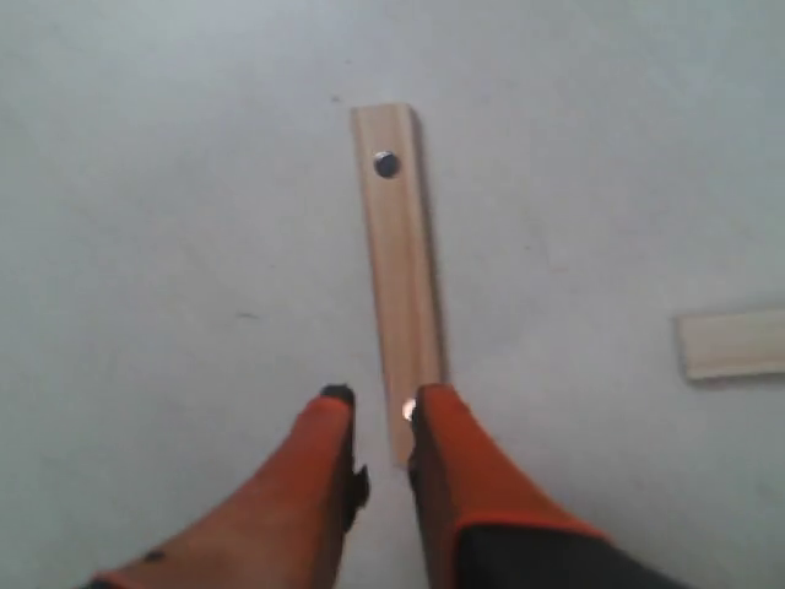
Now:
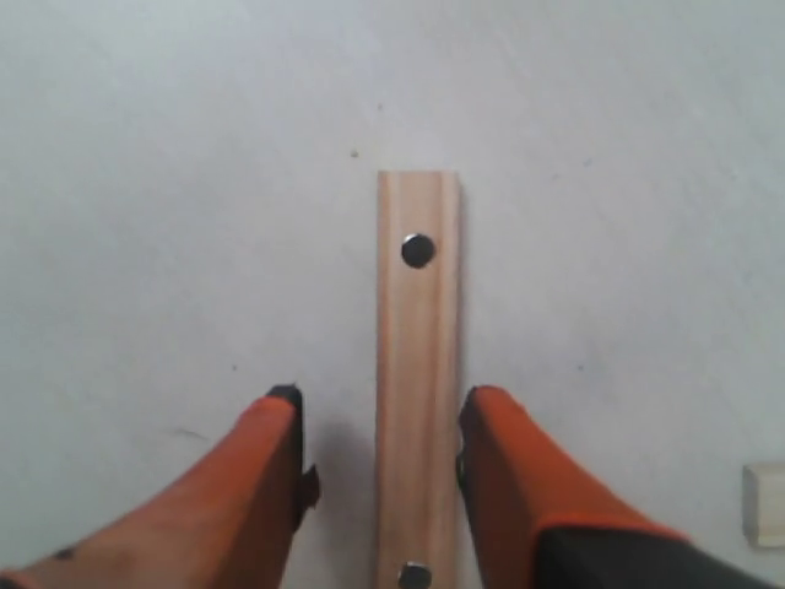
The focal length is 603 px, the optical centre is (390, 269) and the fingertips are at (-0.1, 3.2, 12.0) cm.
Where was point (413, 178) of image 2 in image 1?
[376, 111]
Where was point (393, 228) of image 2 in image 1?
[366, 151]
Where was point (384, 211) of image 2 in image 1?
[358, 138]
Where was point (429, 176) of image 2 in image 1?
[387, 108]
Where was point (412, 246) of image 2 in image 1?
[383, 162]
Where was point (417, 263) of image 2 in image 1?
[388, 175]
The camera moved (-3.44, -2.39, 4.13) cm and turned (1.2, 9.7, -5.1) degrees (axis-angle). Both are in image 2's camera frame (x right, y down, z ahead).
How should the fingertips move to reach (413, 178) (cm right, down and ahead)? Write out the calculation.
Match in image 1: (376, 111)
Lens distortion: small
Without the rotation = (376, 111) rotated by (-1.2, -9.7, 5.1) degrees = (287, 117)
Shift in x = 287 - 413 = -126 px
Pixels from centre = 287 - 390 = -103 px
Depth = (focal length × move right - pixels from centre × move ahead) / shift = (603 × (-3.44) - (-103) × 4.13) / (-126) = (-2074.32 - (-425.39)) / (-126) = -1648.93 / (-126) = 13.1 cm
Right of the camera = (x - centre x) × depth / focal length = (413 - 390) × 13.1 / 603 = 0.5 cm
Down from the camera = (y - centre y) × depth / focal length = (178 - 269) × 13.1 / 603 = -2.0 cm
From the fingertips = (right, down, depth) - fingertips = (0.5, -2.0, 13.1) - (-0.1, 3.2, 12.0) = (0.6, -5.2, 1.1) cm
Is that point where the fingertips would close? no
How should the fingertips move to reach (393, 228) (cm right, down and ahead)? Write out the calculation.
Match in image 1: (366, 151)
Lens distortion: small
Without the rotation = (366, 151) rotated by (-1.2, -9.7, 5.1) degrees = (273, 156)
Shift in x = 273 - 393 = -120 px
Pixels from centre = 273 - 390 = -117 px
Depth = (focal length × move right - pixels from centre × move ahead) / shift = (603 × (-3.44) - (-117) × 4.13) / (-120) = (-2074.32 - (-483.21)) / (-120) = -1591.11 / (-120) = 13.3 cm
Right of the camera = (x - centre x) × depth / focal length = (393 - 390) × 13.3 / 603 = 0.1 cm
Down from the camera = (y - centre y) × depth / focal length = (228 - 269) × 13.3 / 603 = -0.9 cm
From the fingertips = (right, down, depth) - fingertips = (0.1, -0.9, 13.3) - (-0.1, 3.2, 12.0) = (0.2, -4.1, 1.3) cm
Is that point where the fingertips would close? no
